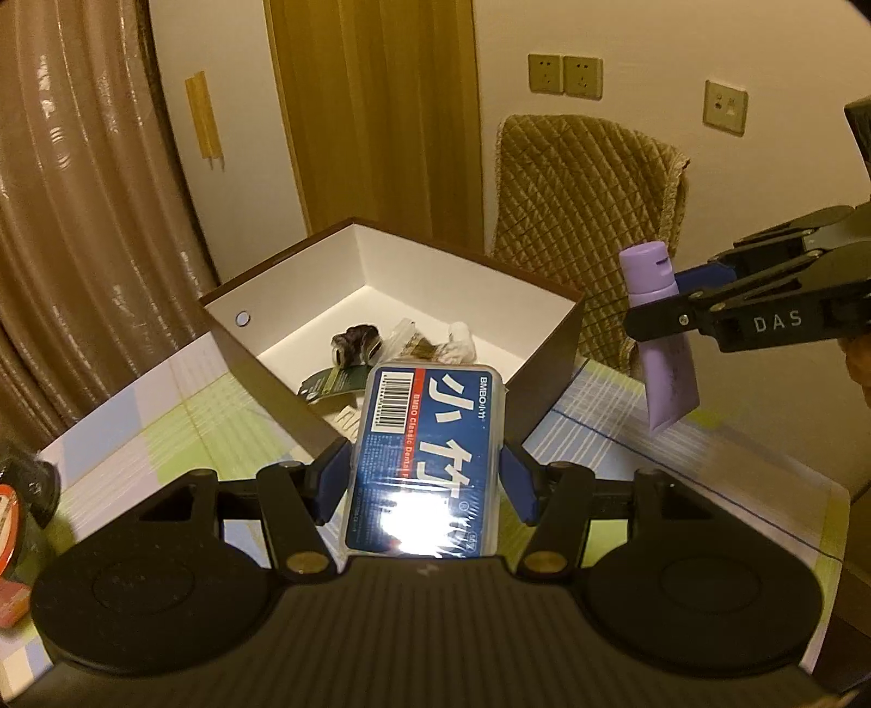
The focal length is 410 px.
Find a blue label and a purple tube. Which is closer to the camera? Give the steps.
Blue label: pixel (418, 500), depth: about 13.2 cm
Purple tube: pixel (667, 360), depth: about 19.3 cm
Compare the depths: 13.2 < 19.3
Closer: blue label
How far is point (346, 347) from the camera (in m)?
0.45
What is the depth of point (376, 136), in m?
0.68
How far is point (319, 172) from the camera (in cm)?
63.3
